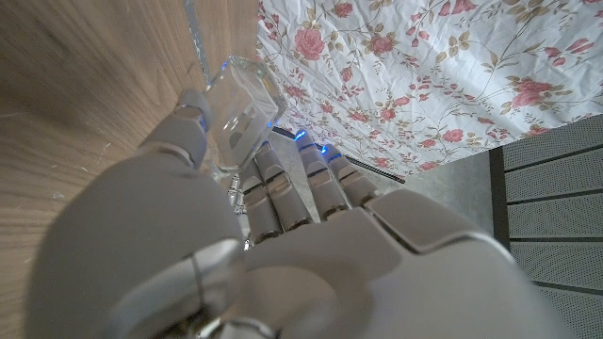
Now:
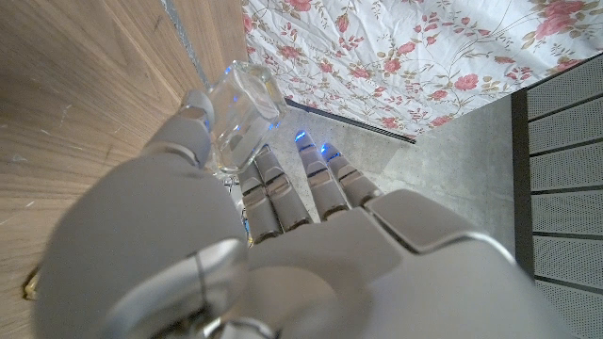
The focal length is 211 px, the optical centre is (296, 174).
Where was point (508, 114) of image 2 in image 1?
[487, 166]
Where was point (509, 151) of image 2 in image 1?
[488, 197]
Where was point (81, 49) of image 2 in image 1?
[128, 94]
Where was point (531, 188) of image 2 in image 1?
[510, 235]
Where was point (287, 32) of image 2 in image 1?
[295, 75]
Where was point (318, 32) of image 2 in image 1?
[324, 79]
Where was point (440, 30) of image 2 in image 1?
[431, 90]
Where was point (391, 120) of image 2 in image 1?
[383, 160]
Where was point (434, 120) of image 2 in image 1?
[423, 164]
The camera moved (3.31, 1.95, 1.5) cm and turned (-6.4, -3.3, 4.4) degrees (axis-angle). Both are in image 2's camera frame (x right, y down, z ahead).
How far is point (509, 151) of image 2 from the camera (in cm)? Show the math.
In image 1: (488, 197)
Lens distortion: small
With the camera's turn undone = (488, 197) rotated by (6.4, 3.3, -4.4) degrees = (511, 158)
Shift in y = 158 - 151 = 7 px, too small to triangulate
Depth by eye ≈ 121.7 cm
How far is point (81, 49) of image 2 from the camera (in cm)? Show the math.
In image 1: (128, 94)
Lens distortion: small, but non-square pixels can throw off triangulation
Depth by eye ≈ 17.5 cm
